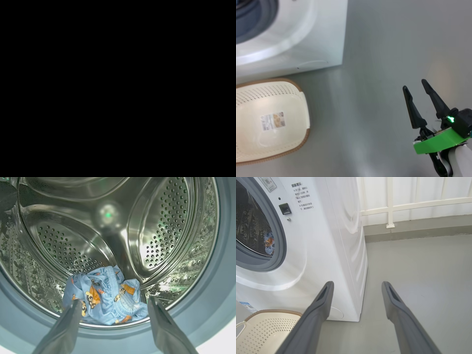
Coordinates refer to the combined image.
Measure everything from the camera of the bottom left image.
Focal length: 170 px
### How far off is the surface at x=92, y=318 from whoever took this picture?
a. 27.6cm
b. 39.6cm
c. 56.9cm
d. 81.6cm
a

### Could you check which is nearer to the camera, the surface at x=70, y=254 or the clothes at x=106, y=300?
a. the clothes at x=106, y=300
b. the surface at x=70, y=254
a

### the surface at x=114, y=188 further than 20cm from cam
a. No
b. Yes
b

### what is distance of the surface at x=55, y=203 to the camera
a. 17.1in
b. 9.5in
a

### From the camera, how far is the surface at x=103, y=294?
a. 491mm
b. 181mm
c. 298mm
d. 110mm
c

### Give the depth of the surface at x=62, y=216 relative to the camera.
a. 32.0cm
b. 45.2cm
b

